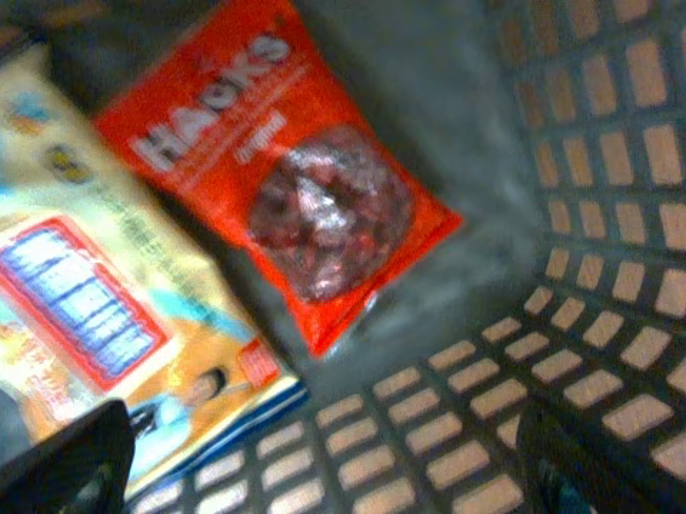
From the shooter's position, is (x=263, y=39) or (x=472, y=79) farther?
(x=472, y=79)

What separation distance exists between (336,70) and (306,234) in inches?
3.68

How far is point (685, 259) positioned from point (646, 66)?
85 mm

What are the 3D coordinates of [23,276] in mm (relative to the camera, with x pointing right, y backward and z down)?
(-139, -196, 8)

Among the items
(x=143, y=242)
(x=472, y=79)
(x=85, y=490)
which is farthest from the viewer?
(x=472, y=79)

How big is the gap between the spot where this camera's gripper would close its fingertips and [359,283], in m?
0.149

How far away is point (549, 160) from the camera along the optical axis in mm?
263

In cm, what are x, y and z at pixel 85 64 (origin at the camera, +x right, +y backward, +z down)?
(-12.2, -21.3, -9.1)

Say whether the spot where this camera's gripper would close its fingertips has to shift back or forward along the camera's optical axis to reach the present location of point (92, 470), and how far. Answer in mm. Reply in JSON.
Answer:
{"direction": "back", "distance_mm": 18}

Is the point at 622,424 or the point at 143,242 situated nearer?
the point at 622,424

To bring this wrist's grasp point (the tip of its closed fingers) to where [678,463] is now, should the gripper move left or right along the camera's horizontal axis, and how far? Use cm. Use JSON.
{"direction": "right", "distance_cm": 12.3}

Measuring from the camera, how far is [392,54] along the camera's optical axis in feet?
0.844

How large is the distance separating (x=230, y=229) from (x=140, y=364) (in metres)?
0.078

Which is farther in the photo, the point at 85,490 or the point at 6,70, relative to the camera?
the point at 6,70

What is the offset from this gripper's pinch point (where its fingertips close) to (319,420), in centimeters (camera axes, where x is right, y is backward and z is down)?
(-0.9, -16.0, 5.6)

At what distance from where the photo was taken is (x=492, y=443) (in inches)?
8.00

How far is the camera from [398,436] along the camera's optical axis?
0.226 metres

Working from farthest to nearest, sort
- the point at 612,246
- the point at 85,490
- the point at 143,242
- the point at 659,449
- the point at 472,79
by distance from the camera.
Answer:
the point at 472,79, the point at 612,246, the point at 143,242, the point at 659,449, the point at 85,490

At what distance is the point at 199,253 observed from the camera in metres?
0.233

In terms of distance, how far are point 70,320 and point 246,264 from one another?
89 mm

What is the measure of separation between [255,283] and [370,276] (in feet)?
0.213

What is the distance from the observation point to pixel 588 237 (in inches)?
10.14

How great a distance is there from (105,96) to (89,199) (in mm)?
56

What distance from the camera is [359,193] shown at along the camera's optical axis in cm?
23.8

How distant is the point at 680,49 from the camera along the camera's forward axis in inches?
6.84

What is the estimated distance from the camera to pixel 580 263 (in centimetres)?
26.4

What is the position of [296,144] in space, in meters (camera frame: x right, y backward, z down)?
(-0.023, -0.228, -0.055)
